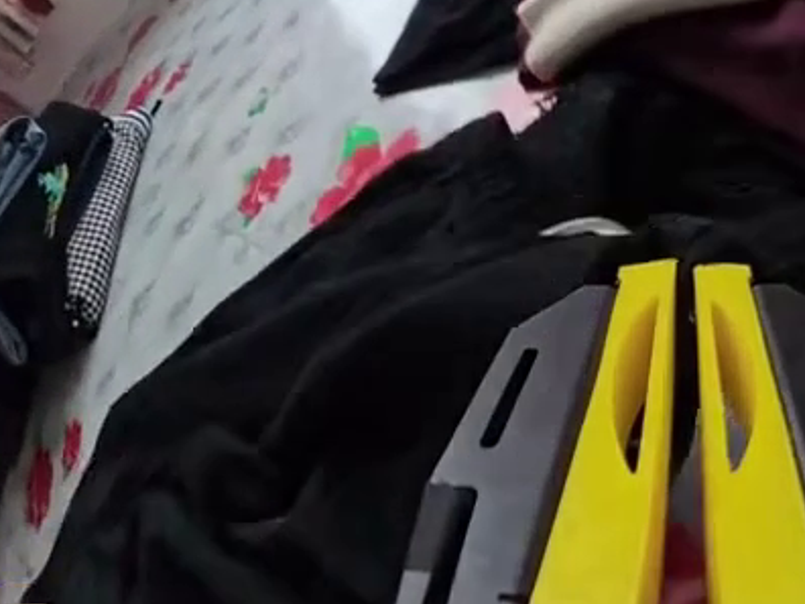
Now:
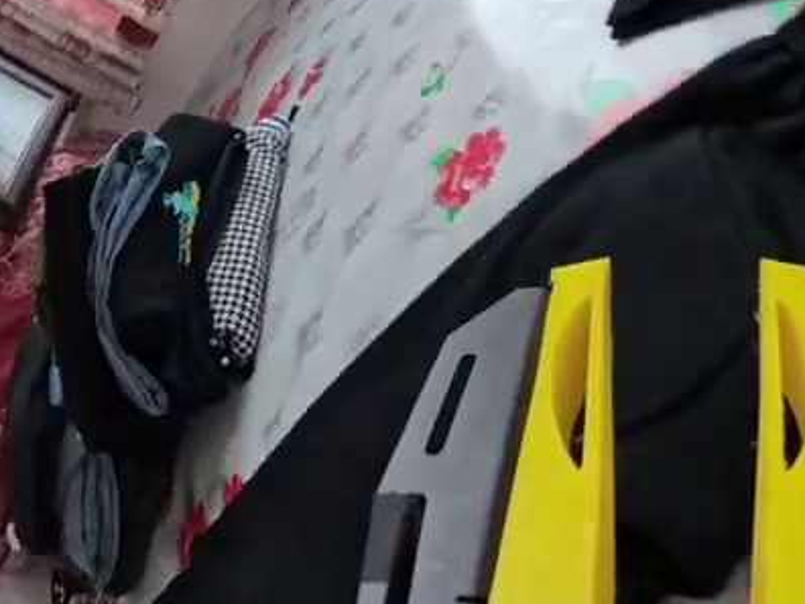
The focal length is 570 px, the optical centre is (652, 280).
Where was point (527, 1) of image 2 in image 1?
[339, 42]
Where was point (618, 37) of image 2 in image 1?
[380, 93]
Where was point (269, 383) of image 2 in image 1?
[106, 346]
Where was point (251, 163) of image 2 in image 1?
[114, 151]
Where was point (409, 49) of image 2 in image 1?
[250, 69]
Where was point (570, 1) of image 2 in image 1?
[364, 51]
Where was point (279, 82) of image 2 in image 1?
[151, 72]
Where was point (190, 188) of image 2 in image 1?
[60, 170]
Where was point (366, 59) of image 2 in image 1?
[220, 69]
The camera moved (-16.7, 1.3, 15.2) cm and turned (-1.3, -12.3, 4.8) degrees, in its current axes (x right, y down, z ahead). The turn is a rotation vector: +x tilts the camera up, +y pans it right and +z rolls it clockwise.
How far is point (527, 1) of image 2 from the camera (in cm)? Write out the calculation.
In image 1: (339, 42)
Lens distortion: too large to triangulate
Estimated depth: about 60.7 cm
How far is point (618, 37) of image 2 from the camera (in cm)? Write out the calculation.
In image 1: (380, 93)
Lens distortion: too large to triangulate
Estimated depth: about 49.3 cm
